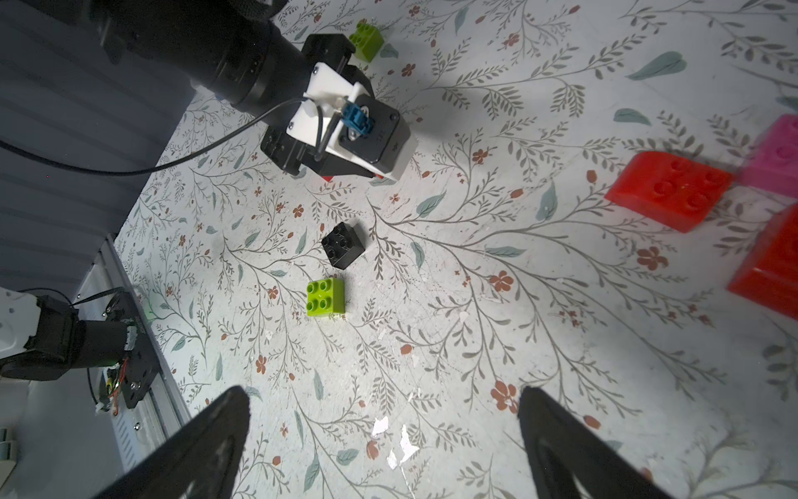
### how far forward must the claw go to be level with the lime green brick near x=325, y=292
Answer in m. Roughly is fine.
Around 0.16m to go.

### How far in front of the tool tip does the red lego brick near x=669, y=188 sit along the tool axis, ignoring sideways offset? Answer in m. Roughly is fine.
Around 0.10m forward.

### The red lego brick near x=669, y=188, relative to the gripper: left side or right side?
Easy: right.

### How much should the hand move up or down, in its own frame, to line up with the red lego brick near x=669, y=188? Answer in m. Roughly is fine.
The up/down move of the end effector in its own frame that lines it up with the red lego brick near x=669, y=188 is 0.04m up.

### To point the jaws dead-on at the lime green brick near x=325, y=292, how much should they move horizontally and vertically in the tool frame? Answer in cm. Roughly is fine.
It's 6cm to the left and 7cm down in the gripper's frame.

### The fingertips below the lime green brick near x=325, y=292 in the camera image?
Yes.

